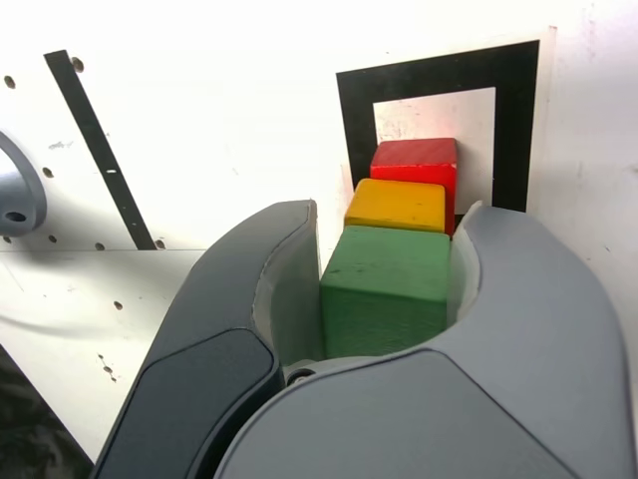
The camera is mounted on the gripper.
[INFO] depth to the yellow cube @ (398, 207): 0.167 m.
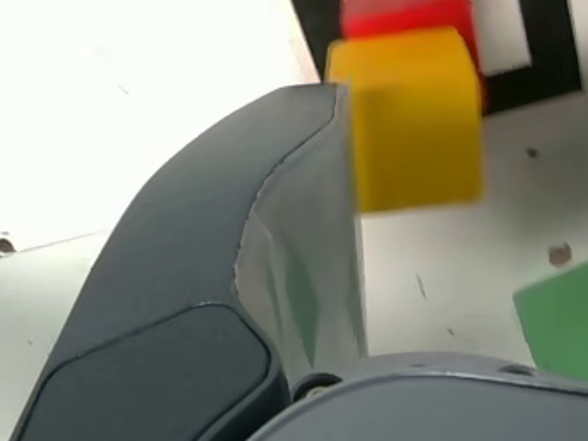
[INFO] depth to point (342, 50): 0.198 m.
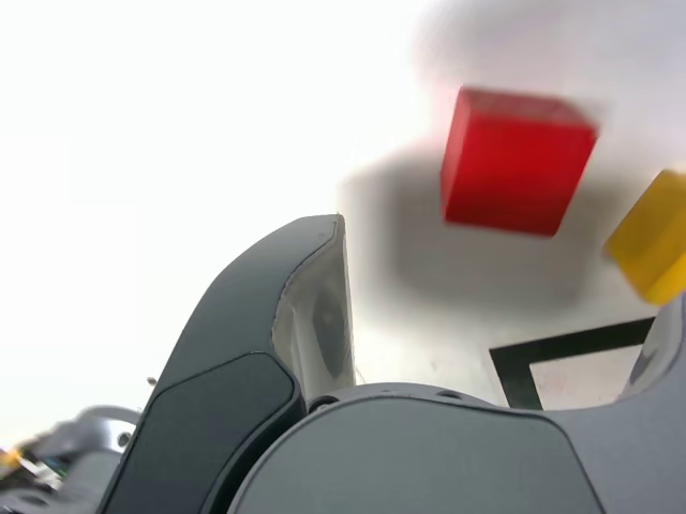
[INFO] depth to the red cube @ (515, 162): 0.136 m.
